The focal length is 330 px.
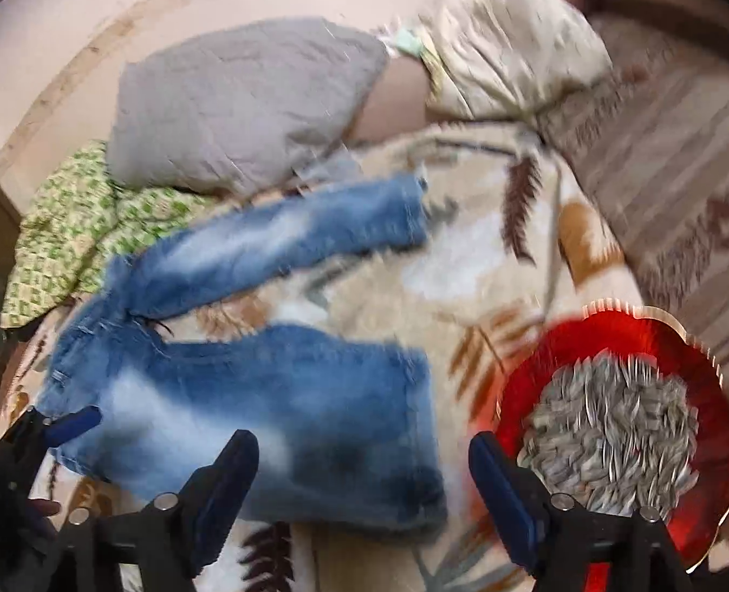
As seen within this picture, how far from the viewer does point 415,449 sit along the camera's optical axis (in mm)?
194

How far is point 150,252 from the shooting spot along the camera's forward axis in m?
0.444

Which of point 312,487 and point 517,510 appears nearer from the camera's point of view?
point 517,510

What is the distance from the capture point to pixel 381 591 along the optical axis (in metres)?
0.155

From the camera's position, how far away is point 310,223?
38.5cm

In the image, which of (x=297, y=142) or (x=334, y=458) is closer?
(x=334, y=458)

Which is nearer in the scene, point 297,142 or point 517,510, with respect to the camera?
point 517,510

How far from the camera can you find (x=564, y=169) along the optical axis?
381 mm

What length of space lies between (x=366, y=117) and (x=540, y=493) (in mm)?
622

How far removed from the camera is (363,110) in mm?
545

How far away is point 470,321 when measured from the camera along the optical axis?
0.917ft

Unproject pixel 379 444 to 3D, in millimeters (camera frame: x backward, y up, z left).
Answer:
(-198, -94, -10)

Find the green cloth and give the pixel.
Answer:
[73, 232]

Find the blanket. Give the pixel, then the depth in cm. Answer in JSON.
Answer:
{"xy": [463, 265], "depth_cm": 32.6}

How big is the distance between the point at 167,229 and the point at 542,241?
0.614m

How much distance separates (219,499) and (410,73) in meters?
0.659

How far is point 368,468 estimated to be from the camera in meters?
0.188

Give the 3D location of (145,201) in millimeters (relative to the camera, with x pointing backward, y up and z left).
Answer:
(-545, 205, 431)

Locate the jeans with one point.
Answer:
[268,395]

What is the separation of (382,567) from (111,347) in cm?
38.8
